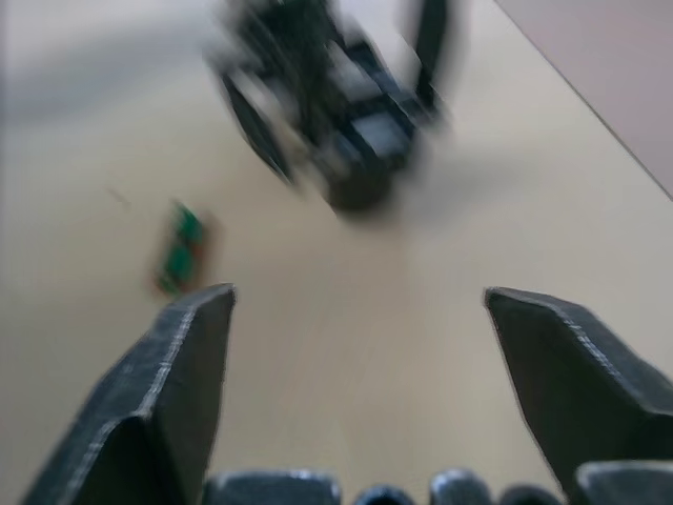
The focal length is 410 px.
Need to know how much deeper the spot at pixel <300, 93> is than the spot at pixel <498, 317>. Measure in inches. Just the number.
4.0

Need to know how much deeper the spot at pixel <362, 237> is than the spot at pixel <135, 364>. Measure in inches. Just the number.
6.3

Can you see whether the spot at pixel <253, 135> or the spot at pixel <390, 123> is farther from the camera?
spot at pixel <253, 135>

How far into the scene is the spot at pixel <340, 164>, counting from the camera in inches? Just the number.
8.1

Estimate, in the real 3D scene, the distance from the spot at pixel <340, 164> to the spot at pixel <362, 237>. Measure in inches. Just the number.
1.7

